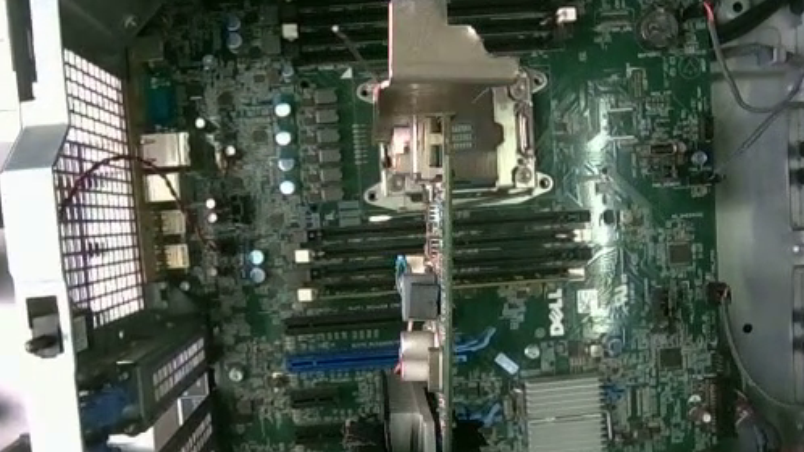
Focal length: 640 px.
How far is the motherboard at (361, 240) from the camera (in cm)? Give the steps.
Actual size ≈ 30.3 cm
Edge pixels: (156, 248), (714, 227)
Size in the image = √((714 − 156)² + (248 − 227)²) = 558 px
Depth = focal length × actual size ÷ size in the image = 640 × 30.3 ÷ 558 = 34.8 cm
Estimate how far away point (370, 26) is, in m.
0.337
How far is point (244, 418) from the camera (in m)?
0.354
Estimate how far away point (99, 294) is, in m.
0.260
